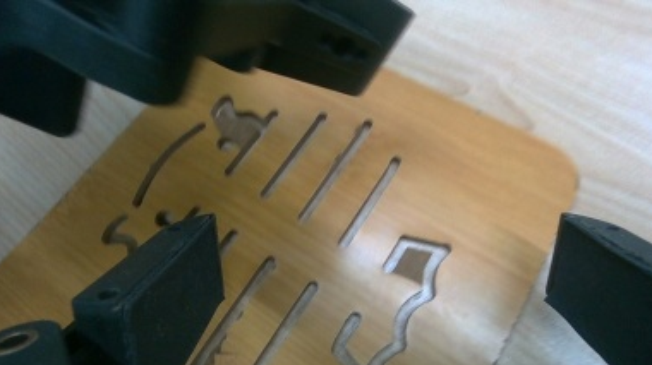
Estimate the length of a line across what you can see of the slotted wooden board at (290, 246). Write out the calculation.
Physical span ≈ 14.1 cm
Edge pixels: (100, 160), (503, 342)
Apparent span = √((503 - 100)² + (342 - 160)²) = 442 px
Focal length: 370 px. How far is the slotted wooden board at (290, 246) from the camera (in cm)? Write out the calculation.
Distance from the camera = focal length · physical span / apparent span = 370 · 14.1 / 442 = 11.8 cm
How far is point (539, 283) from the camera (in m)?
0.108
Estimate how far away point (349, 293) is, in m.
0.109
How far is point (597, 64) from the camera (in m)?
0.133
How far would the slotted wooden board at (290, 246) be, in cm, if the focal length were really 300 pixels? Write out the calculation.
Distance from the camera = focal length · physical span / apparent span = 300 · 14.1 / 442 = 9.6 cm
